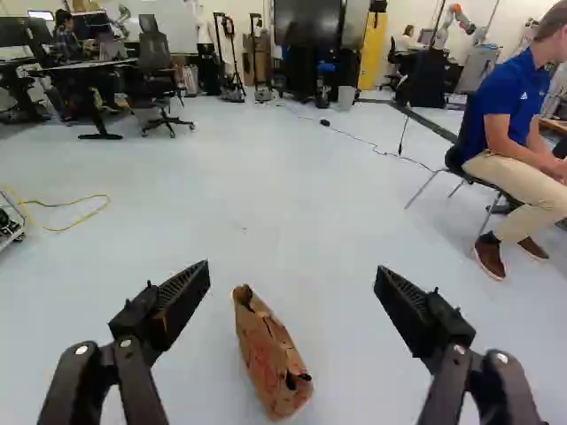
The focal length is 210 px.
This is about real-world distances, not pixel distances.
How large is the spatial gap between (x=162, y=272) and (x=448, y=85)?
23.581 feet

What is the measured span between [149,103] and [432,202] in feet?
10.068

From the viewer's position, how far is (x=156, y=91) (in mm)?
2154

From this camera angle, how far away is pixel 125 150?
7.825 feet

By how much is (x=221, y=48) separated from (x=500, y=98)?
4.807 meters

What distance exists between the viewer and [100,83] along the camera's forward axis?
3.233m

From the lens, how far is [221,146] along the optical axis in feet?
8.381

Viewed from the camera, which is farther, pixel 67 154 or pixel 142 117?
pixel 142 117

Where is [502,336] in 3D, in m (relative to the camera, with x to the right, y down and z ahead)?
(0.993, 0.542, 0.960)

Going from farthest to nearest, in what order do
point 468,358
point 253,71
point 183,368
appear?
point 253,71
point 183,368
point 468,358

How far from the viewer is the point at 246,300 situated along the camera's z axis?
67.4cm

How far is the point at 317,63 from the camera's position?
4.068 metres

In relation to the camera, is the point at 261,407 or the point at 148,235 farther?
the point at 148,235

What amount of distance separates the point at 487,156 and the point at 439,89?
15.856 ft

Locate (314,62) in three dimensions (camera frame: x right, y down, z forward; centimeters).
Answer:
(44.9, -310.6, 408.2)

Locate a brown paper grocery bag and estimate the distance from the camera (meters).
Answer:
(270, 361), 0.642 meters

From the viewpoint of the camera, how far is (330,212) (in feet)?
5.346

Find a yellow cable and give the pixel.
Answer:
(66, 213)

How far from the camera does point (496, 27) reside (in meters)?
4.534
